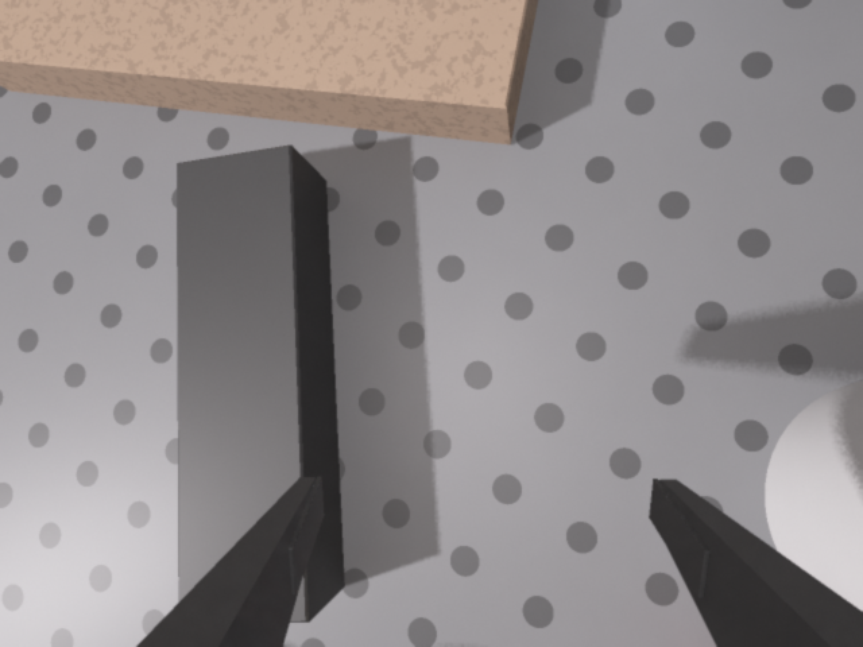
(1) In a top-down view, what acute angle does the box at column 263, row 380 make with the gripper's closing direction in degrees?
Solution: 86 degrees
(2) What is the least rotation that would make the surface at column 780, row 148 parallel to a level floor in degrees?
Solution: 0 degrees
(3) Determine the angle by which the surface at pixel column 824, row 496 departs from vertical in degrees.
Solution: 0 degrees
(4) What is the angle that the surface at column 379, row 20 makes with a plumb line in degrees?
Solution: 90 degrees
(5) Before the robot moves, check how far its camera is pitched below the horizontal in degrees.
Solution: 77 degrees
